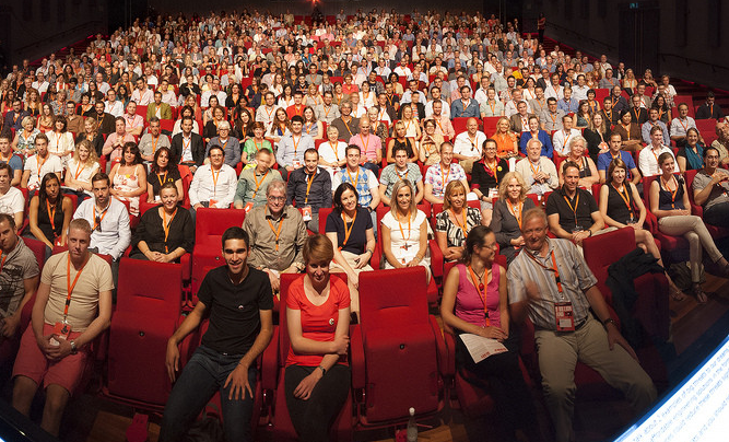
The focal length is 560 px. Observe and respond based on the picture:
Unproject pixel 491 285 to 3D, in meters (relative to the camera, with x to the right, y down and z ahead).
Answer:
(0.70, 0.35, 3.20)

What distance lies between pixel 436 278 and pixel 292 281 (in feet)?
3.27

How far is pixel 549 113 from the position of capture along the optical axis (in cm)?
508

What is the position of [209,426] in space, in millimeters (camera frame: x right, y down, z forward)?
(-786, 1029, 2866)

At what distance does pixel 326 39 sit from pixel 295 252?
10.8m

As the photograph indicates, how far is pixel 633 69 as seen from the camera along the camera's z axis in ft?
13.4

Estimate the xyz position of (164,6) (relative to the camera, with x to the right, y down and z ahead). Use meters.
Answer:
(-6.39, -6.86, 17.23)

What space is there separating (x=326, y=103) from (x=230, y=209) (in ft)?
11.0

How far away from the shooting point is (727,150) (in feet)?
11.7

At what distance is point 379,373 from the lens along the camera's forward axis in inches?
119

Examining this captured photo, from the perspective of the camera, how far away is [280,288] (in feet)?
10.9

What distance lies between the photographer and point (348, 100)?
6.85 m

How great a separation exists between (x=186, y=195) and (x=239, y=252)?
6.18ft

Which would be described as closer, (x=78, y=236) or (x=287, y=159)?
(x=78, y=236)

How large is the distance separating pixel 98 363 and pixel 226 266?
97cm

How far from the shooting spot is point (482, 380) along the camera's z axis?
3.08m

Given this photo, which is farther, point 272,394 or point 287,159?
point 287,159

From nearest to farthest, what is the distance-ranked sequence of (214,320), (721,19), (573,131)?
(214,320) < (721,19) < (573,131)

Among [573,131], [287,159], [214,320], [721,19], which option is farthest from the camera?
[287,159]

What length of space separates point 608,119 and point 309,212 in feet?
7.54

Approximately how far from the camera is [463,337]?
315 centimetres

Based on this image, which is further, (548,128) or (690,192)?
(548,128)

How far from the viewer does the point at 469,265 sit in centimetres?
325
